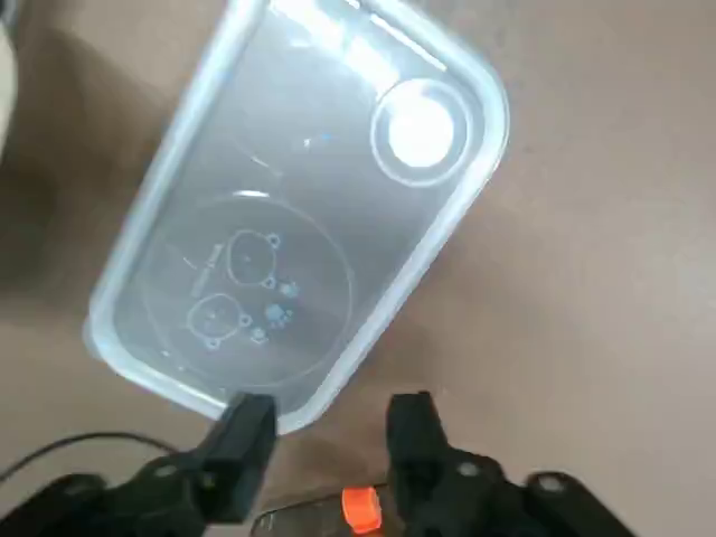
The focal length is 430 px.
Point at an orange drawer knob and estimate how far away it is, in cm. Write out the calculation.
Position in the image: (357, 510)
Endpoints: (343, 513), (380, 506)
Apparent size = √((380 - 343)² + (513 - 506)²) = 38 px
Actual size ≈ 1.7 cm
Depth = focal length · actual size / apparent size = 430 · 1.7 / 38 = 19.2 cm
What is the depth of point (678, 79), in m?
0.167
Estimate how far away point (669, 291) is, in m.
0.199
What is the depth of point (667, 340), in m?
0.209
